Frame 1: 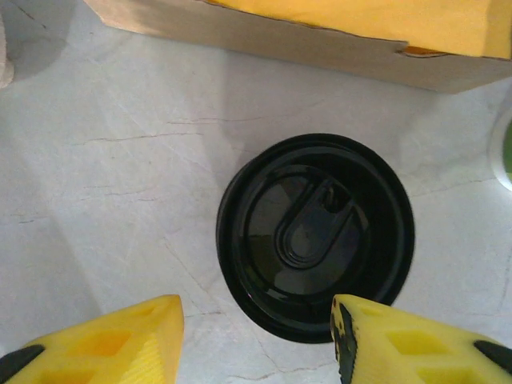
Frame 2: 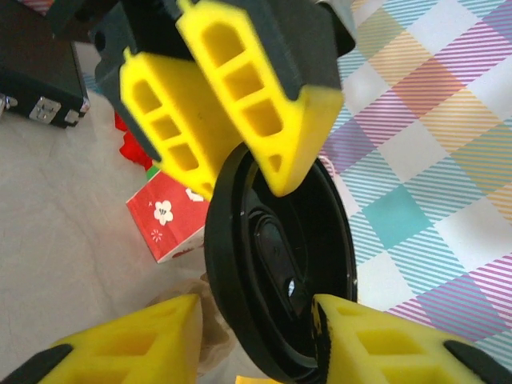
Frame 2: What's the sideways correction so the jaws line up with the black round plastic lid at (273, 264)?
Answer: Right: 0.006 meters
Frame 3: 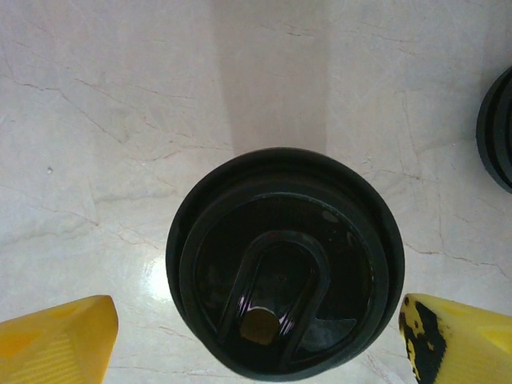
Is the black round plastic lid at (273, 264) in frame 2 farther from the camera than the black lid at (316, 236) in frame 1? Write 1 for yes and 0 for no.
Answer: 0
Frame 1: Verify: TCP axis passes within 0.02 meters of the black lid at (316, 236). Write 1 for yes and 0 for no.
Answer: 0
